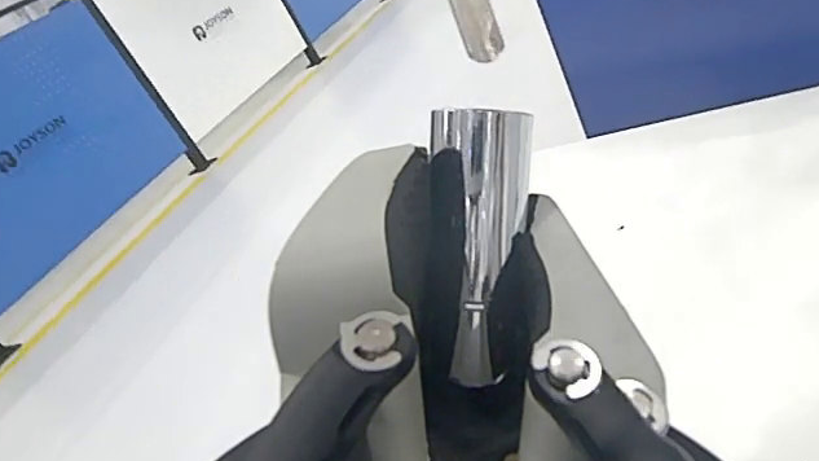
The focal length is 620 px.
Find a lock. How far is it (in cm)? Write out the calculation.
Pixel: (480, 152)
Opposite edges: (480, 109), (480, 387)
Apparent size = 387 - 109 = 278 px
Actual size ≈ 5.1 cm
Depth = focal length × actual size / apparent size = 620 × 5.1 / 278 = 11.4 cm
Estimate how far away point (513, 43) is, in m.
3.145
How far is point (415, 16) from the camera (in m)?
4.602
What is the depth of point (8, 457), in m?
1.912
